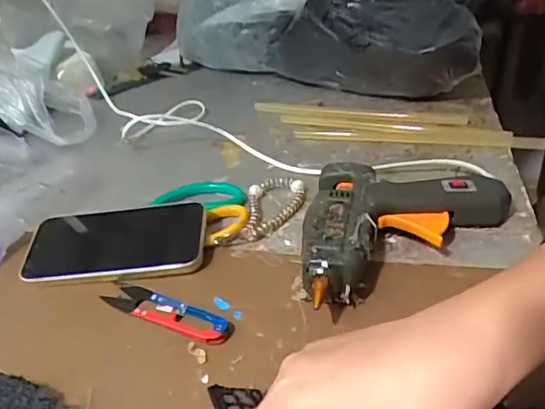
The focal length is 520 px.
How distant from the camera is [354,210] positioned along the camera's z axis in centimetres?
41.1

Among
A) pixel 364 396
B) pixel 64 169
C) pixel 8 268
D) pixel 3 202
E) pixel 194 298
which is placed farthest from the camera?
pixel 64 169

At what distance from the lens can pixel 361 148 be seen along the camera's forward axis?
59.4cm

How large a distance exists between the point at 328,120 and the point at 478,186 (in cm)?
24.7

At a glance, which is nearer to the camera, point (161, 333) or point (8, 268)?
point (161, 333)

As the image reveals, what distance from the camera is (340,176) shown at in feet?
1.55

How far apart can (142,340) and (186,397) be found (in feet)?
0.20

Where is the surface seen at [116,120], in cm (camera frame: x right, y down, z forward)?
(-21.8, -11.7, 72.3)

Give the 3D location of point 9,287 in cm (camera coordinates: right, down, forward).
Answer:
(-21.9, 6.9, 43.2)

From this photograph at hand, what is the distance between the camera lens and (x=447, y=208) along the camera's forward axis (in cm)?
43.3

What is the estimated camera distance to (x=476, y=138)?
561 mm

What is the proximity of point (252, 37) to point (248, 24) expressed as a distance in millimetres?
21

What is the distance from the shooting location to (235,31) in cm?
74.6

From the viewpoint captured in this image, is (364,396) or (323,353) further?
(323,353)

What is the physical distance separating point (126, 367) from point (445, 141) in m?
0.40

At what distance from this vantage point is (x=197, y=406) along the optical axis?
0.33 m

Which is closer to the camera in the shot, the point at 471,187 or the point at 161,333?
the point at 161,333

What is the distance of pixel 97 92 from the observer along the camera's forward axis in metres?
0.80

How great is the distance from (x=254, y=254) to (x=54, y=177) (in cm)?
29.6

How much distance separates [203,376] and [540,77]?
1217 millimetres

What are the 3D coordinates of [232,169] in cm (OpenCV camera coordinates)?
(-4.5, -3.9, 58.7)

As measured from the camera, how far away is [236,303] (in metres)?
0.40

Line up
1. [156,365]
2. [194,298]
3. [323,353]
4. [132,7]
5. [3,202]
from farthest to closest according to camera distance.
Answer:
[132,7] → [3,202] → [194,298] → [156,365] → [323,353]
